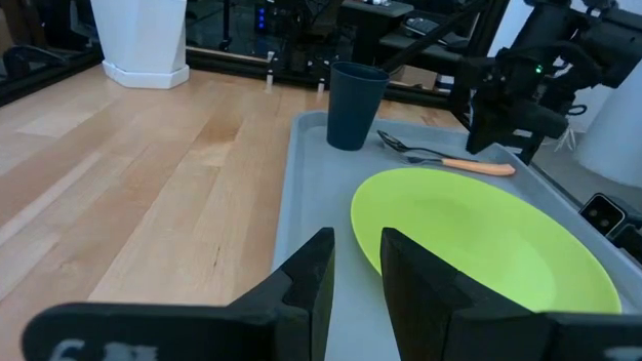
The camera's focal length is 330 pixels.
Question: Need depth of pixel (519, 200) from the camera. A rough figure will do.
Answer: 39cm

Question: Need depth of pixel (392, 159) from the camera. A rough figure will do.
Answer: 49cm

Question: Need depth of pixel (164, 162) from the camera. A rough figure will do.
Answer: 38cm

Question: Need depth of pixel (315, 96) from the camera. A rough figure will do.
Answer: 68cm

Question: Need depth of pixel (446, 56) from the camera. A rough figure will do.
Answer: 100cm

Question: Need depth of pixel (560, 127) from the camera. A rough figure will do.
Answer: 39cm

